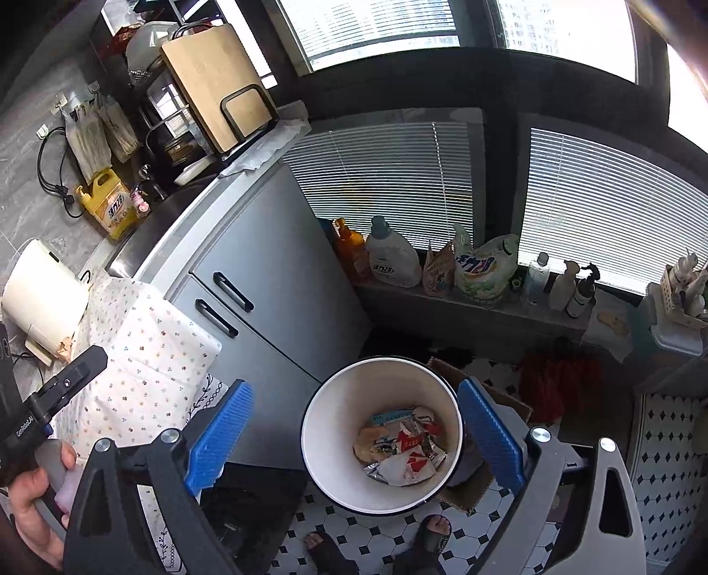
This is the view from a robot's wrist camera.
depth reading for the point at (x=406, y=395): 20 in
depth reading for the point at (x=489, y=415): 3 in
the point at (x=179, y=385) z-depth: 15 in
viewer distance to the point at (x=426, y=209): 28 in
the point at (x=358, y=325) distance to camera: 41 in
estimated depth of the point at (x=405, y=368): 16 in
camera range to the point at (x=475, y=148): 19 in
